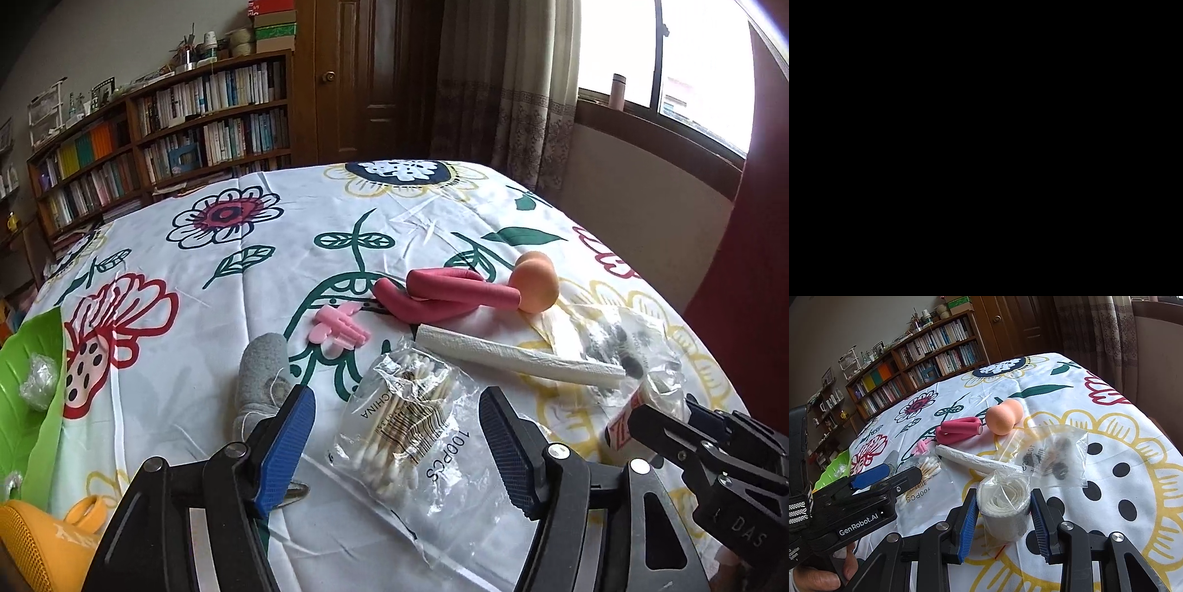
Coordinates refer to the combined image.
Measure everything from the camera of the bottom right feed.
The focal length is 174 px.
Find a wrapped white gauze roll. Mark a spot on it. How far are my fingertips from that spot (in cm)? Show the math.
Where the fingertips would meet: at (1007, 495), depth ≈ 12.9 cm
Wrapped white gauze roll: at (1003, 512), depth ≈ 9.7 cm
Ahead = object depth - fingertip depth = 9.7 - 12.9 = -3.2 cm
Right of the fingertips ≈ -0.2 cm
Down from the fingertips ≈ 0.1 cm
Straight-line distance = √(ahead² + right² + down²) = √((-3.2)² + (-0.2)² + 0.1²) = 3.2 cm
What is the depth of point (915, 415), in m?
0.38
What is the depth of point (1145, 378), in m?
0.82
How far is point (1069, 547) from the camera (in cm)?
6.2
